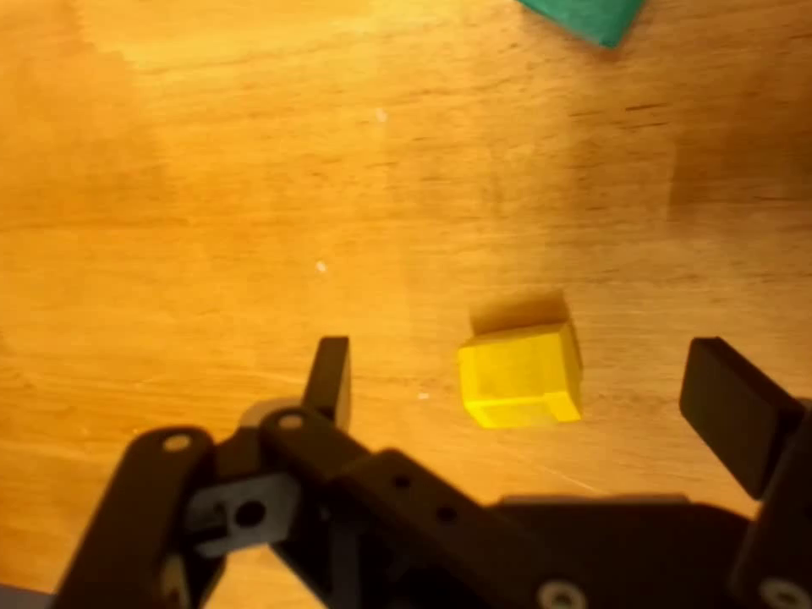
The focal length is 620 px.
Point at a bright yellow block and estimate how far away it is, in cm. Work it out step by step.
Location: (520, 364)
Endpoints: (516, 329), (526, 425)
Span in pixels = √((526 - 516)² + (425 - 329)²) = 97 px
Real span ≈ 3.7 cm
Depth = focal length × real span / span in pixels = 620 × 3.7 / 97 = 23.6 cm
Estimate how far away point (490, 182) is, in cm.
23.4
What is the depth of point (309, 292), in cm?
28.0
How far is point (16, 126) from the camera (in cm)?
28.2
